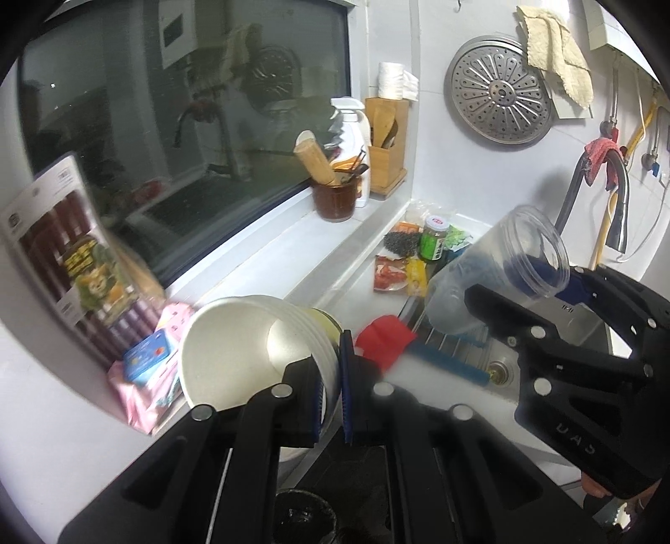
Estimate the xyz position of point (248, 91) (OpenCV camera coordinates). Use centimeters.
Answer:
(-14.8, -34.1, 35.8)

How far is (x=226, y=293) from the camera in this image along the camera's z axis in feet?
1.352

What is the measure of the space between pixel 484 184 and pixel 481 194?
0.034m

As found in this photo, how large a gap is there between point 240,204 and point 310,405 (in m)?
0.462

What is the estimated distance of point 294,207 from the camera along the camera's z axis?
537mm

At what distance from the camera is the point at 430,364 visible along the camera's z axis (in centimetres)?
43.0

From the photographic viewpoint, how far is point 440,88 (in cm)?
51.1

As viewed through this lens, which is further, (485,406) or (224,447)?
(485,406)

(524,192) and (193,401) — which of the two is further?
(524,192)

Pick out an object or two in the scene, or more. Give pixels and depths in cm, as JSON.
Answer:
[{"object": "sink", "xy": [498, 356], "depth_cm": 63.8}, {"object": "white table", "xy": [268, 268], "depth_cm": 45.5}]

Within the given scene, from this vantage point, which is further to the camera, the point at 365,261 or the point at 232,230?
the point at 365,261

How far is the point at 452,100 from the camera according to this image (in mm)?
511

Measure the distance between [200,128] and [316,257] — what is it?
0.309 metres

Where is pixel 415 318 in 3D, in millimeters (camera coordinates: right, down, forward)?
(176, 81, 517)

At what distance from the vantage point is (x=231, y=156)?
15.81 inches

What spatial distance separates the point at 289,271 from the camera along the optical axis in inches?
17.55

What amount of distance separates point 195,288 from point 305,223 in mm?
272

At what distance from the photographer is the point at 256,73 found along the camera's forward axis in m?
0.346
